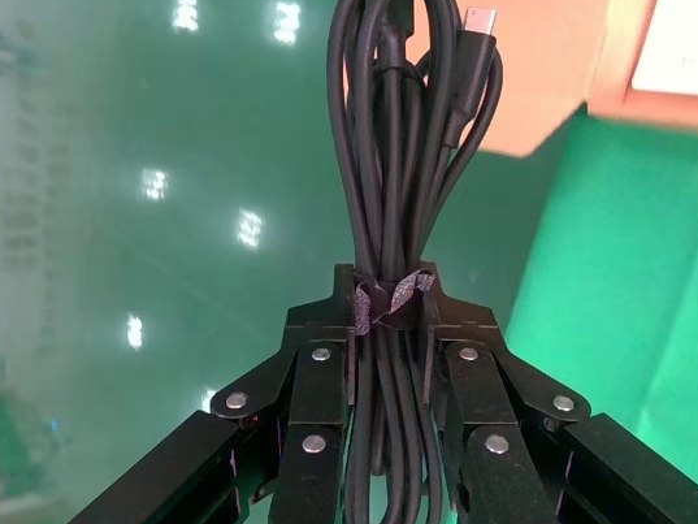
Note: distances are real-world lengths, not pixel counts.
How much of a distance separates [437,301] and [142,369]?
811mm

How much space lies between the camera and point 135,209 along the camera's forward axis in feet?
2.812

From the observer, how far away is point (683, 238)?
14.30 inches

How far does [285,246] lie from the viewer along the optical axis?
2.055ft

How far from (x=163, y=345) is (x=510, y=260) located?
557mm

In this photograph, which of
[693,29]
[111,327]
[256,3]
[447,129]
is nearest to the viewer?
[447,129]

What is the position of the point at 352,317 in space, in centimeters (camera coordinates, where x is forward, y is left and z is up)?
(14.0, -0.1, -1.4)

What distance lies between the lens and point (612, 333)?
1.293ft

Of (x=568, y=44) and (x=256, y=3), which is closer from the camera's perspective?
(x=568, y=44)

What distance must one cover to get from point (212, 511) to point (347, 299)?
0.215 feet

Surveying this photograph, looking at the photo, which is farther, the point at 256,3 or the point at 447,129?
the point at 256,3

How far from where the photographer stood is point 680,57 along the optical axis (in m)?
0.357

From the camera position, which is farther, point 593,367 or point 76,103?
point 76,103

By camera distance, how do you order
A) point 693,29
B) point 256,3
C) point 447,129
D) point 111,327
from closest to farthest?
point 447,129 < point 693,29 < point 256,3 < point 111,327

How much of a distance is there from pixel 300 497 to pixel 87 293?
102.0 centimetres

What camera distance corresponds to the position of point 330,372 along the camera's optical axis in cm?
11.6

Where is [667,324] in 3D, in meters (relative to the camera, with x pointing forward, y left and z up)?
(0.371, -0.212, -0.042)

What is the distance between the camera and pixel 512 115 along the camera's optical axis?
1.310 ft

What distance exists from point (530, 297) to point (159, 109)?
1.945ft

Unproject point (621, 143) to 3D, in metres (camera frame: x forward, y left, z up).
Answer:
(0.386, -0.187, 0.081)

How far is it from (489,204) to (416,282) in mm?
321

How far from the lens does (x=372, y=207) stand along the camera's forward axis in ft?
0.478

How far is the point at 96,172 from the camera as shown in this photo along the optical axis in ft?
3.108
